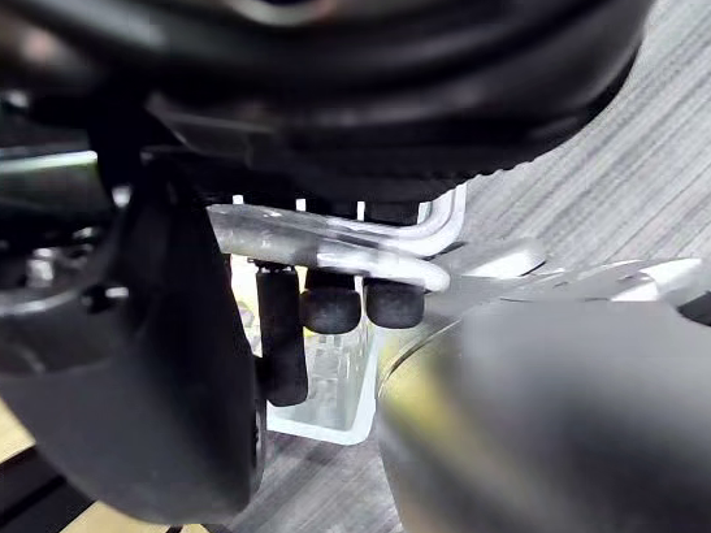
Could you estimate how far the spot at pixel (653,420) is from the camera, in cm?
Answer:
approximately 9.0 cm
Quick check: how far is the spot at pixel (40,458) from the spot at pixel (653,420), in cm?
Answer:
approximately 61.3 cm
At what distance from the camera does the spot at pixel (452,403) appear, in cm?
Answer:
approximately 12.2 cm
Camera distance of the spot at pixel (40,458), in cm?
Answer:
approximately 46.3 cm
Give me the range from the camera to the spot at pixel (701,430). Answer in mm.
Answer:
approximately 85 mm
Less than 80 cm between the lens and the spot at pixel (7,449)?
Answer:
yep
